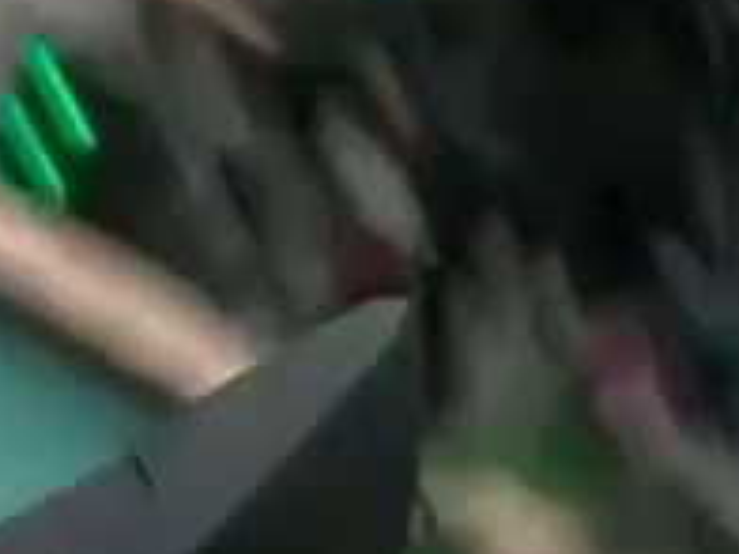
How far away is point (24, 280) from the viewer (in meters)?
0.955

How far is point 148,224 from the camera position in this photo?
2525 mm

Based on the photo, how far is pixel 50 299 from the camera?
0.952m

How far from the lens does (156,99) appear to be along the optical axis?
229.1 centimetres

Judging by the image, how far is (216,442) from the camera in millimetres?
81

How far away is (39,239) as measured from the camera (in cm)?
101.9

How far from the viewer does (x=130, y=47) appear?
256.3 cm

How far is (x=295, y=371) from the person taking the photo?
0.091 m

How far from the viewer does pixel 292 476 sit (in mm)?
78
